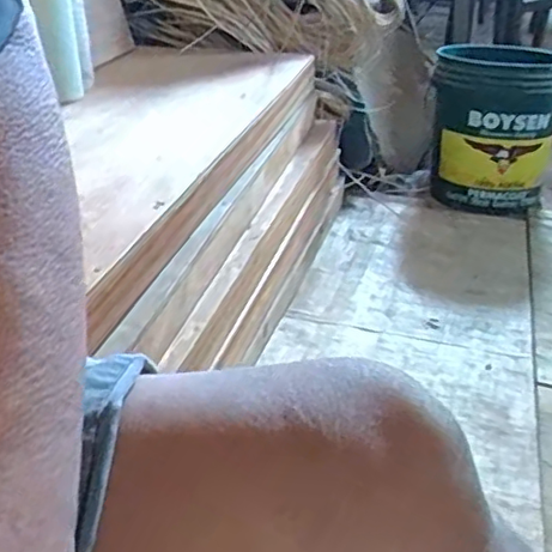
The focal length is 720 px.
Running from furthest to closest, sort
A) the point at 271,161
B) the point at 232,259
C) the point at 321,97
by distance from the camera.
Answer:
the point at 321,97 > the point at 271,161 > the point at 232,259

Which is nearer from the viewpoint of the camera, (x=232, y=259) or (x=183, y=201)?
(x=183, y=201)

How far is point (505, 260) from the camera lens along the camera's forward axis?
4.462 ft

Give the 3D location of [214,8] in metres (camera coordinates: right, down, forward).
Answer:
(-0.122, -0.532, 1.410)

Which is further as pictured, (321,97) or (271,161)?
(321,97)

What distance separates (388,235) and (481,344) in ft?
1.30

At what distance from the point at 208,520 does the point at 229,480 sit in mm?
14

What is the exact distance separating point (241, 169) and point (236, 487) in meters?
0.82

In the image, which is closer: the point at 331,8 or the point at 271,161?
the point at 271,161

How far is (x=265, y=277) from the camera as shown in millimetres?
1013

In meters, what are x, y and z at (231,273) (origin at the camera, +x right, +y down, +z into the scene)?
(-0.058, -0.003, 0.945)

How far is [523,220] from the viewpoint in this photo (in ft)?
5.12

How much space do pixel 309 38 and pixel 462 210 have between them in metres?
0.53

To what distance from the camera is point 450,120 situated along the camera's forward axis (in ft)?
5.83

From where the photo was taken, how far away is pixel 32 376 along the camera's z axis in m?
0.16

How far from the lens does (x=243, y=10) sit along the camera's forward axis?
1485 mm

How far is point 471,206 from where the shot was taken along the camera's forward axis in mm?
1639

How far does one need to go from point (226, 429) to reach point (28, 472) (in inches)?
4.07

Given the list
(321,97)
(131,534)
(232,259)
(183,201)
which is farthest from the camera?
(321,97)

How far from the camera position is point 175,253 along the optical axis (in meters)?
0.83

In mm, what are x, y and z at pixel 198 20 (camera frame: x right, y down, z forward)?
(-159, -520, 1444)

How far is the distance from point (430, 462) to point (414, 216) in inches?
52.46

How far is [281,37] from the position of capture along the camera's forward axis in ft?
4.83
